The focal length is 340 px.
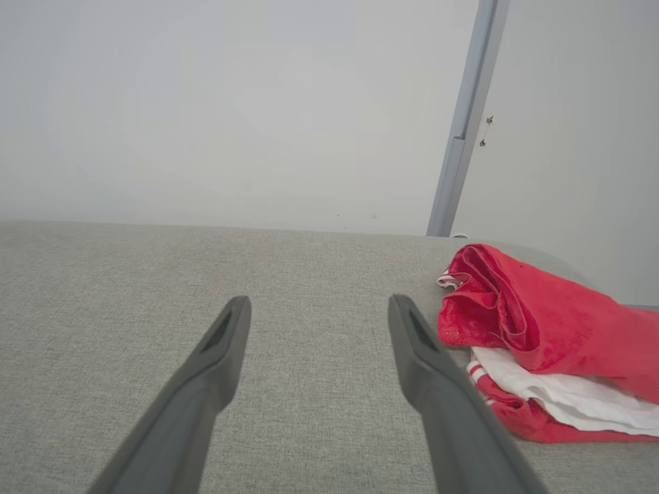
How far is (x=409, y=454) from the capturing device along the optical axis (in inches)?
7.90

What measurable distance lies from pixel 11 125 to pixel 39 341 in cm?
50.1

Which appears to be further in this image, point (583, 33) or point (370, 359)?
point (583, 33)

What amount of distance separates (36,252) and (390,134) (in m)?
0.53

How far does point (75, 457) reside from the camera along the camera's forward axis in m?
0.18

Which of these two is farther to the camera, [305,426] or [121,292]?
[121,292]

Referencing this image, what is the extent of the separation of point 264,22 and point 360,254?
0.38 metres

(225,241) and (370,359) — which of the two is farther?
(225,241)

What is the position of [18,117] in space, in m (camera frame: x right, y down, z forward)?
(-0.515, -0.215, 0.520)

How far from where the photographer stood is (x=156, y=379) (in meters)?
0.23

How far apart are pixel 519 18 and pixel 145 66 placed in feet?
1.96

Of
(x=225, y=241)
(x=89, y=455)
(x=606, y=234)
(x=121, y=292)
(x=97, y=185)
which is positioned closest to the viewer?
(x=89, y=455)

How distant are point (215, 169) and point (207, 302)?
0.36 m

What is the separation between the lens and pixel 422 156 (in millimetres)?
602

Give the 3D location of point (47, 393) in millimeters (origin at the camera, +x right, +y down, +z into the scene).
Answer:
(-186, 97, 210)

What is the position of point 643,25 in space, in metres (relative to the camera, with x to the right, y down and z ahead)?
(0.528, -0.374, 0.565)

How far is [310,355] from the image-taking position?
25.4 centimetres

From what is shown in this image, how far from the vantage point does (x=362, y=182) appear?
61.7cm

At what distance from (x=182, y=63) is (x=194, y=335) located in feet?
1.46

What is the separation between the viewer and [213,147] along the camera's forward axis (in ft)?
1.87

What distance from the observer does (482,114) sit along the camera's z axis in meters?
0.62

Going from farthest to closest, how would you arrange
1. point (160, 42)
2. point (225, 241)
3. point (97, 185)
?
point (97, 185) > point (160, 42) > point (225, 241)

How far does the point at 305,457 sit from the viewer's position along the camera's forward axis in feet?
0.64
